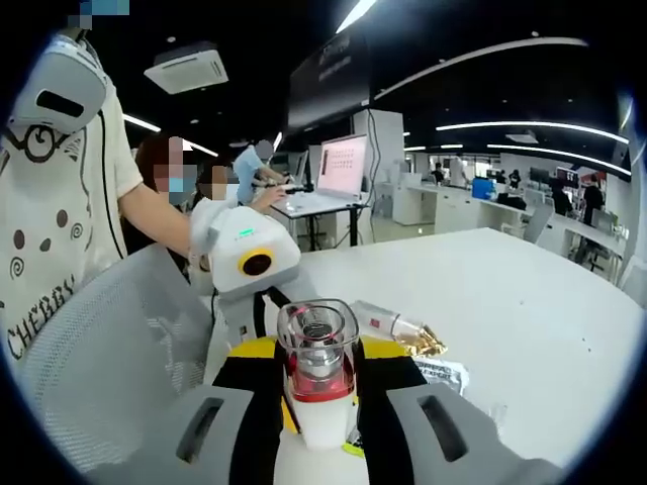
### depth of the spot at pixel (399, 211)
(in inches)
142.1 in

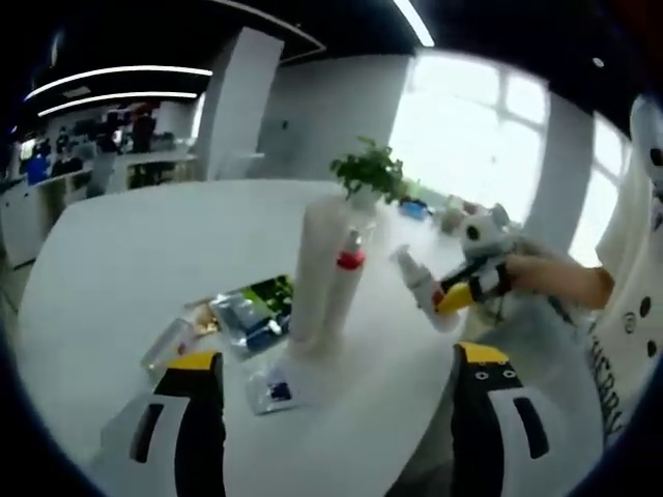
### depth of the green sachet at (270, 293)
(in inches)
13.5 in

